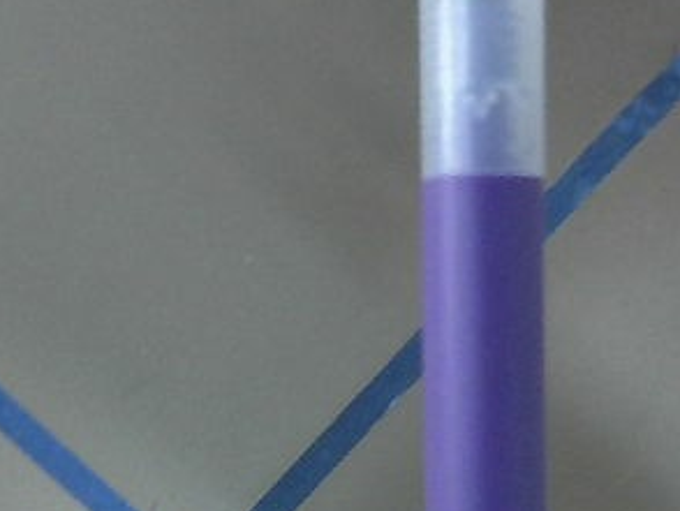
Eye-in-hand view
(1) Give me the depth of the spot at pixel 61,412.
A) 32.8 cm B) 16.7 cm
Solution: A
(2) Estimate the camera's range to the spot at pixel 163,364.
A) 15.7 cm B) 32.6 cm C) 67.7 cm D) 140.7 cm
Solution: B
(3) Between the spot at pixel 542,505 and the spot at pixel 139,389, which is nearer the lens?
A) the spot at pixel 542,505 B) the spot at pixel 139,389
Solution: A
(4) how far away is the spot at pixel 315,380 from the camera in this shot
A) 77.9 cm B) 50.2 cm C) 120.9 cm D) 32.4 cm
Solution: D
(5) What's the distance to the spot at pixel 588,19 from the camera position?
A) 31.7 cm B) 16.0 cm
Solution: A
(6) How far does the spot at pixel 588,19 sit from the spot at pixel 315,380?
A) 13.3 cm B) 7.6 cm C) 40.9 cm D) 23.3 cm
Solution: A
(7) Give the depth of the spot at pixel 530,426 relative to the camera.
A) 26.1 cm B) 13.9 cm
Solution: B
